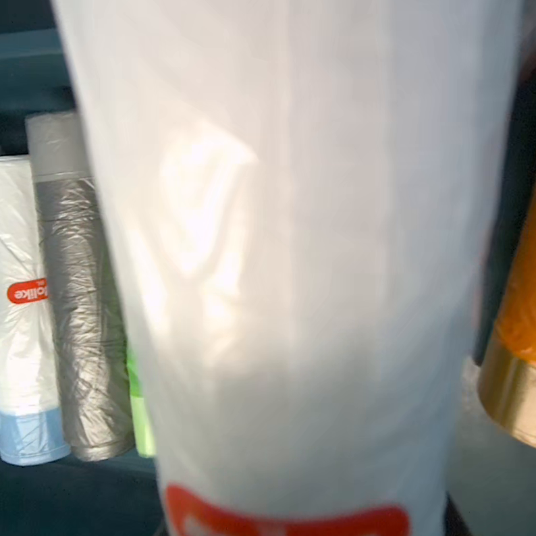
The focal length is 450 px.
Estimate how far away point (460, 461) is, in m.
0.219
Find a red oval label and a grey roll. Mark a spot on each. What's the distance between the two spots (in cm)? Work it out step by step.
Red oval label: at (228, 534), depth ~ 5.4 cm
Grey roll: at (75, 248), depth ~ 21.1 cm
Offset across the image ~ 9.5 cm
Depth offset = 21.1 - 5.4 = 15.7 cm
Straight-line distance = sqrt(offset across the image**2 + depth offset**2) = sqrt(9.5**2 + 15.7**2) = 18.4 cm
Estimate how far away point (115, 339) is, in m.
0.219
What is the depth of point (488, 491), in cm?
21.7
